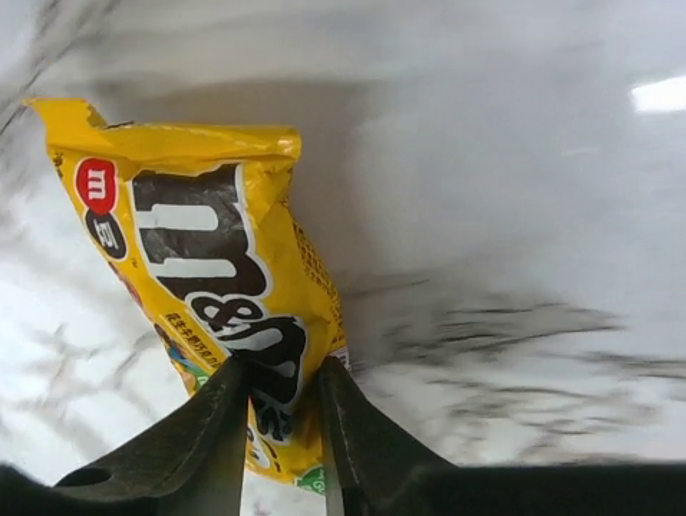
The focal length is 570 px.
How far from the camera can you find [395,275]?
13.5 cm

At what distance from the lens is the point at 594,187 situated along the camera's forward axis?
111 millimetres

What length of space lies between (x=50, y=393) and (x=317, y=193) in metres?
0.153

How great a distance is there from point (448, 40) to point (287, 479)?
11.3cm

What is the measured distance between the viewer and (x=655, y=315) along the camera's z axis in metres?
0.122

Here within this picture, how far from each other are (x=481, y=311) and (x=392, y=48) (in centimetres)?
6.2

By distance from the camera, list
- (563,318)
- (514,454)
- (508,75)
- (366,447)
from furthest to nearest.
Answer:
(514,454)
(563,318)
(508,75)
(366,447)

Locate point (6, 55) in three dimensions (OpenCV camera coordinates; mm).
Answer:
(-80, -48, 131)

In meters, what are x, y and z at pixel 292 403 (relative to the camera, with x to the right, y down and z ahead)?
(-0.012, 0.035, 0.132)

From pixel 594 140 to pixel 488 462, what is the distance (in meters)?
0.097

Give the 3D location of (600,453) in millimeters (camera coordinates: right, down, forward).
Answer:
(67, 51, 147)

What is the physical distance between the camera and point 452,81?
10.7 centimetres

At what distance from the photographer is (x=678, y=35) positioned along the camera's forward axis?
3.71 inches

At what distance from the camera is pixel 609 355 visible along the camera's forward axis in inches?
5.13

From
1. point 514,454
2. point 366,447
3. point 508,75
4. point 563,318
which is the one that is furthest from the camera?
point 514,454

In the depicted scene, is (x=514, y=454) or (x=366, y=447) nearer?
(x=366, y=447)

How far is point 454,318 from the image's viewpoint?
0.137 metres

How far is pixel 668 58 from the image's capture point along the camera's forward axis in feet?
0.316

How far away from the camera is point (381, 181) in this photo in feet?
0.402

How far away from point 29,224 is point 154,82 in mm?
69

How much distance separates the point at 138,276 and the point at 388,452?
68 mm

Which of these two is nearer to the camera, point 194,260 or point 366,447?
point 366,447
